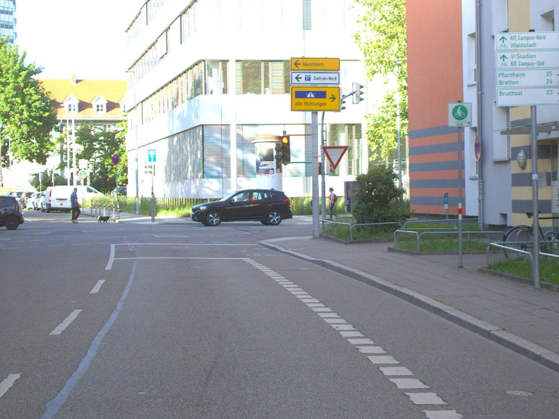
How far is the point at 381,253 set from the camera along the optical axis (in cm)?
2760

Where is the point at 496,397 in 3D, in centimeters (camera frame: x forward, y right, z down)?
(915, 157, 136)

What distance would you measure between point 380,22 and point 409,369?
56.6m

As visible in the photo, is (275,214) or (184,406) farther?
(275,214)

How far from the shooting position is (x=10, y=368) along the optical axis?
1087 cm

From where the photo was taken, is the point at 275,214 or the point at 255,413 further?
the point at 275,214

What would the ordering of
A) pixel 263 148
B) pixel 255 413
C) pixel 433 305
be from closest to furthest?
1. pixel 255 413
2. pixel 433 305
3. pixel 263 148

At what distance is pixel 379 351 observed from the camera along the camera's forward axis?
11738mm

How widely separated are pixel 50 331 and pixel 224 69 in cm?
6100

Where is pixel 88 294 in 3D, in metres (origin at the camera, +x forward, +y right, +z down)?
(18.89, -2.88, 1.27)

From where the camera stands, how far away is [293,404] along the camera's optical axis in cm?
887

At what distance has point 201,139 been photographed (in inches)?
3053

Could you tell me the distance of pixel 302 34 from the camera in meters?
73.8

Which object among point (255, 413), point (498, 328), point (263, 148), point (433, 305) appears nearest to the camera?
point (255, 413)

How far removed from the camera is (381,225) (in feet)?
114

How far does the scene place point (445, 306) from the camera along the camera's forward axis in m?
15.8

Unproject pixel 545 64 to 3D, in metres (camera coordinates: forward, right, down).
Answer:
(17.26, 3.64, -1.96)

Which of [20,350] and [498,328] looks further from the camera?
[498,328]

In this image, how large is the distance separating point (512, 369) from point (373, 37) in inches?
2210

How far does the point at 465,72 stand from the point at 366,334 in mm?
26886

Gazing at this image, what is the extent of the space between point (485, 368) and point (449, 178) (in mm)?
30336

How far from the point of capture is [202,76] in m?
77.6

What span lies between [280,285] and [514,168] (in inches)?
364
